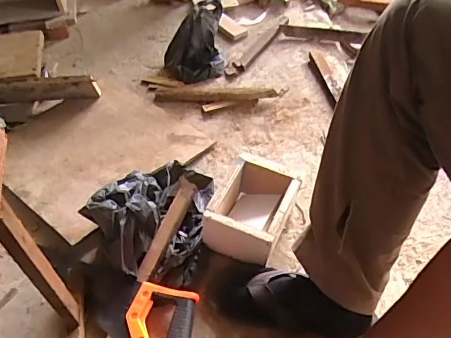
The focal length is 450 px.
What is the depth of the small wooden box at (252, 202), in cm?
80.0
